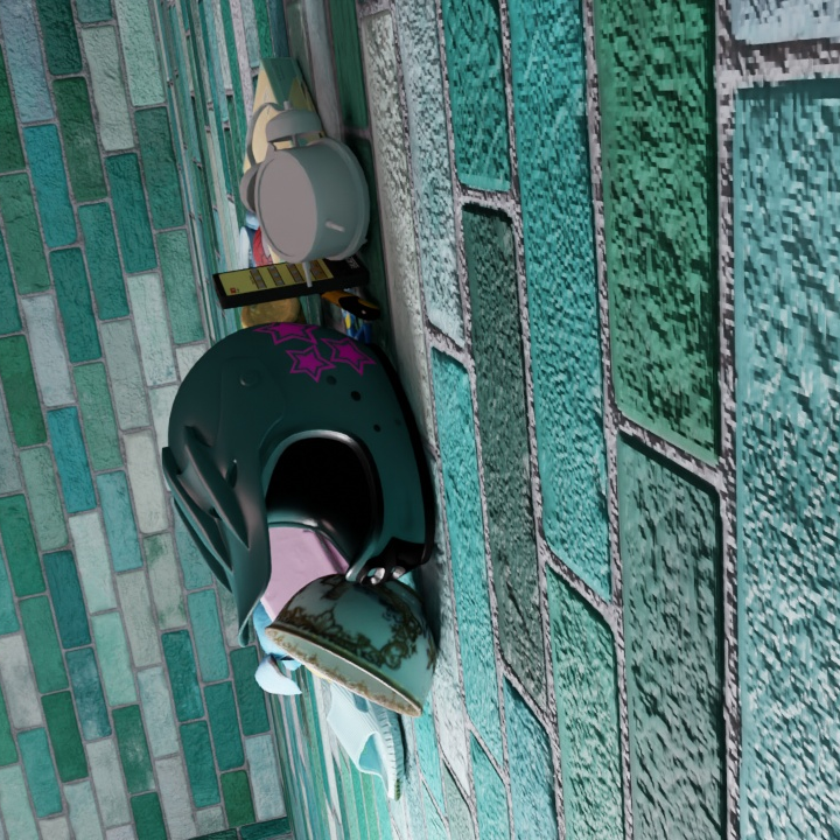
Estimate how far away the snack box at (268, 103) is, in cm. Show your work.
Endpoints: (277, 56), (253, 214)
True size ≈ 16.1 cm
Size in the image = √((277 - 253)² + (214 - 56)²) = 160 px
Focal length ≈ 1070 px
Distance from the camera = focal length × true size / size in the image = 1070 × 16.1 / 160 = 107.7 cm
